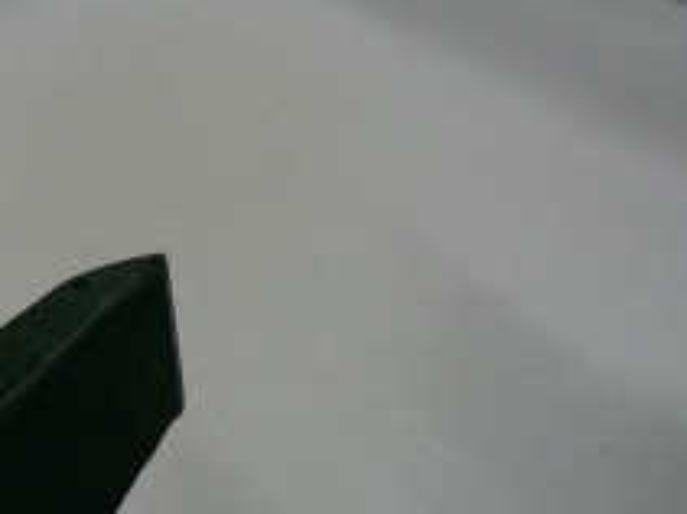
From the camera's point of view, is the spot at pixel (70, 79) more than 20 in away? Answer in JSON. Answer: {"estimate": false}
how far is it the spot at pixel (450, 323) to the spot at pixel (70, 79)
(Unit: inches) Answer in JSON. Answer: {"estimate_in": 7}
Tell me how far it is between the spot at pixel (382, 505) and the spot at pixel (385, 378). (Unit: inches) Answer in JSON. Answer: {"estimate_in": 1}
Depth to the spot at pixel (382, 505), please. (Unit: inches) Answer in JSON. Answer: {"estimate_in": 6}
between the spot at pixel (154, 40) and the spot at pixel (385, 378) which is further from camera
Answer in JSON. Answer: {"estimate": "spot at pixel (154, 40)"}
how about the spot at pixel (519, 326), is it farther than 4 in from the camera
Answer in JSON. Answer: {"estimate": true}
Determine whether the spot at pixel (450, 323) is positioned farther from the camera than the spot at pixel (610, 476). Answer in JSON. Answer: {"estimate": true}
